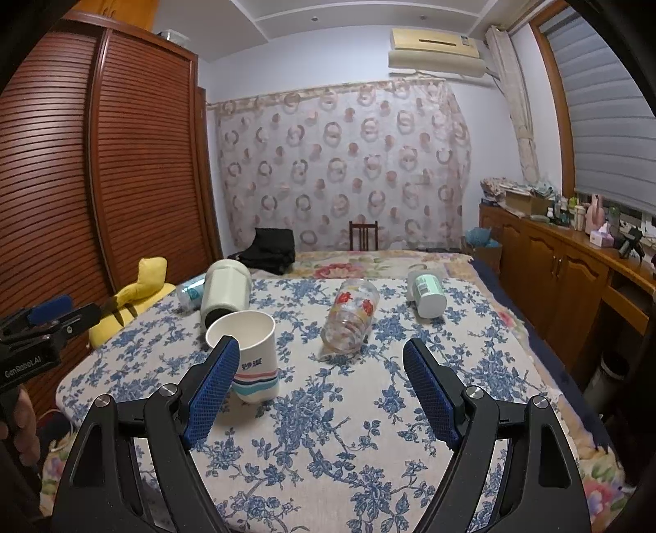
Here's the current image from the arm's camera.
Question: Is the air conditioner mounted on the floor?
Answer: No, it is mounted high on the wall.

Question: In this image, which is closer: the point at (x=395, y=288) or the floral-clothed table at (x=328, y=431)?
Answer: the floral-clothed table at (x=328, y=431)

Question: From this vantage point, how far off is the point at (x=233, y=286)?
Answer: 37.2 cm

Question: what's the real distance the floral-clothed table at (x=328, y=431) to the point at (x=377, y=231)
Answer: 208.3 cm

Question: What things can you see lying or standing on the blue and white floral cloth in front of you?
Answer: There is a white striped cup, a clear plastic bottle with a red label, a pale canister, a small white and green container, and another clear container with a blue label.

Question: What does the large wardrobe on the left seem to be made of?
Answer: It seems to be made of reddish-brown wood.

